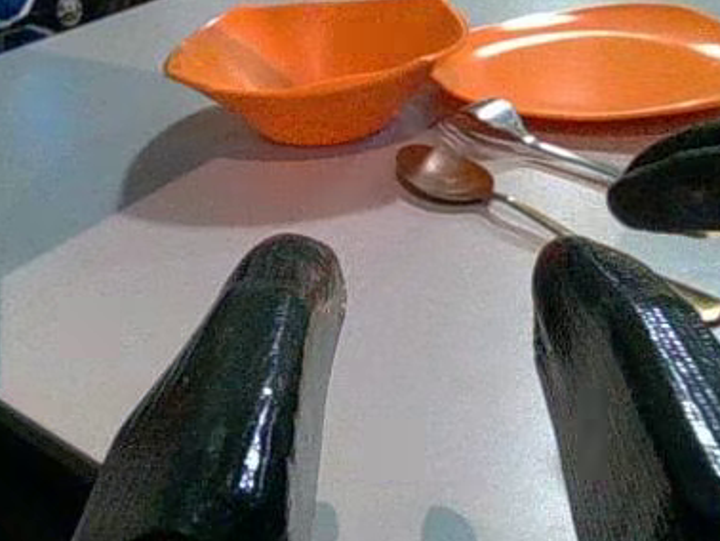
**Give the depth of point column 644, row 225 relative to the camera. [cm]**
The depth is 25.4 cm.

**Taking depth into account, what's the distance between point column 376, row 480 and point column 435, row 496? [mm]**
Around 20 mm, point to point.

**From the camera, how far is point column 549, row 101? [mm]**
I'd estimate 466 mm.

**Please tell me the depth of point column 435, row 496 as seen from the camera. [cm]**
Around 24.4 cm.

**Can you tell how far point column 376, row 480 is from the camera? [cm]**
Looks like 25.2 cm.

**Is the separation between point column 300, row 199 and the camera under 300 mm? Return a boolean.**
false

